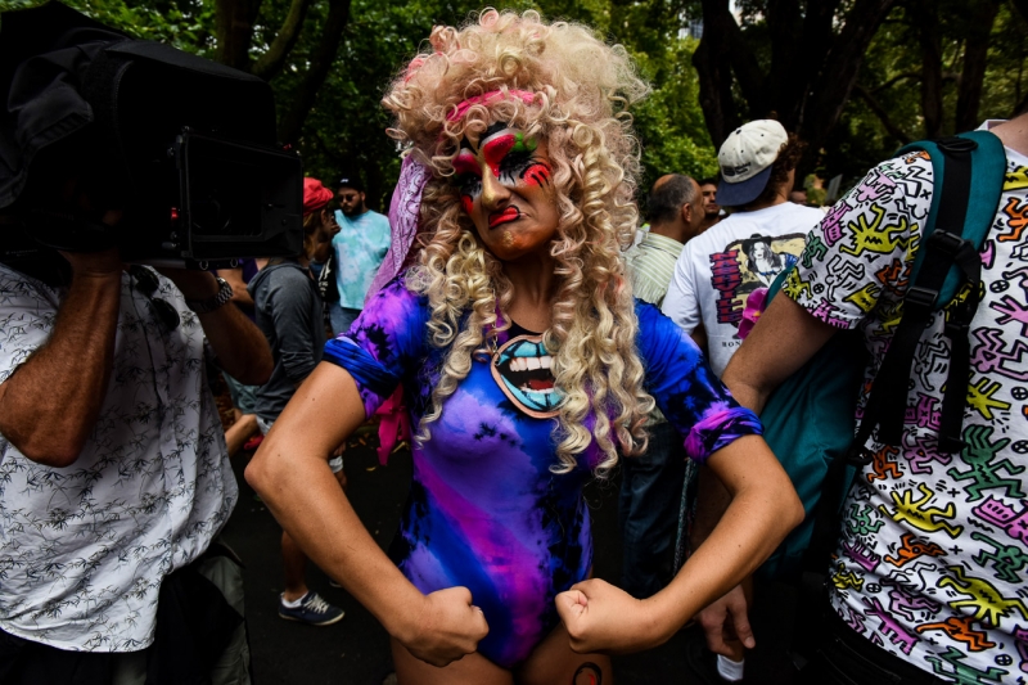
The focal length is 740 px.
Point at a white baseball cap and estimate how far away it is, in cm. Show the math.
Location: (748, 161)
Edges: (725, 206), (771, 120)
Apparent size = √((771 - 725)² + (206 - 120)²) = 98 px
Actual size ≈ 22.0 cm
Depth = focal length · actual size / apparent size = 740 · 22.0 / 98 = 166.1 cm
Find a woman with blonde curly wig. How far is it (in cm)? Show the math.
Location: (514, 375)
Edges: (514, 16), (514, 679)
Apparent size = 679 - 16 = 663 px
Actual size ≈ 77.7 cm
Depth = focal length · actual size / apparent size = 740 · 77.7 / 663 = 86.7 cm
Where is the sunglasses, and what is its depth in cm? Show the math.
Location: (154, 302)
Edges: (134, 265), (174, 329)
Apparent size = √((174 - 134)² + (329 - 265)²) = 75 px
Actual size ≈ 10.4 cm
Depth = focal length · actual size / apparent size = 740 · 10.4 / 75 = 102.6 cm
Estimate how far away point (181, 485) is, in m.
0.994
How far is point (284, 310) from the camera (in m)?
1.816
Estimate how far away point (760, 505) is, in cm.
77.7
